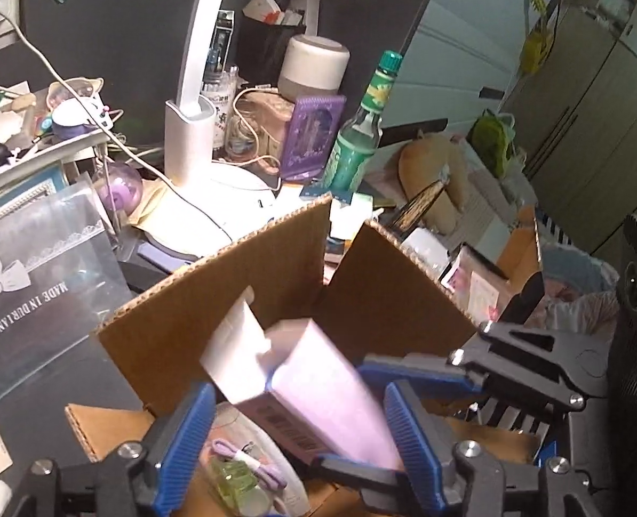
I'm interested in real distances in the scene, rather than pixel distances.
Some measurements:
Input: I'd like to know the distance between the point at (x=548, y=280) and the point at (x=554, y=207). Answer in a sentence.
Output: In the real scene, the point at (x=548, y=280) and the point at (x=554, y=207) are separated by 172.4 centimeters, point to point.
Input: How big is the depth gap between the point at (x=124, y=291) and the point at (x=422, y=292)? Answer in a sentence.
Output: With the point at (x=422, y=292) set to zero depth, the point at (x=124, y=291) sits at 9.1 centimeters.
Input: The point at (x=422, y=292) is how far from the point at (x=29, y=379)? Answer in a sentence.
Output: Measured in 3D, the distance from the point at (x=29, y=379) to the point at (x=422, y=292) is 34.1 centimeters.
Input: Give the depth of the point at (x=214, y=82) relative to the camera. Answer in a sentence.
Output: As far as I can tell, the point at (x=214, y=82) is 38.0 centimeters from the camera.
Input: which is deeper the point at (x=554, y=207) or the point at (x=29, y=379)
Answer in a sentence.
Output: For the point at (x=554, y=207) versus the point at (x=29, y=379), the deeper object is the point at (x=554, y=207).
Input: Estimate how far from the lens the point at (x=548, y=280) is. Answer in a sentence.
Output: In this image, the depth of the point at (x=548, y=280) is roughly 81.7 centimeters.
Input: distance between the point at (x=214, y=82) and the point at (x=124, y=291)? Answer in a sentence.
Output: The Euclidean distance from the point at (x=214, y=82) to the point at (x=124, y=291) measures 29.5 centimeters.
Input: please estimate depth for the point at (x=392, y=163)
Answer in a sentence.
Output: The camera sees the point at (x=392, y=163) at a depth of 82.5 centimeters.
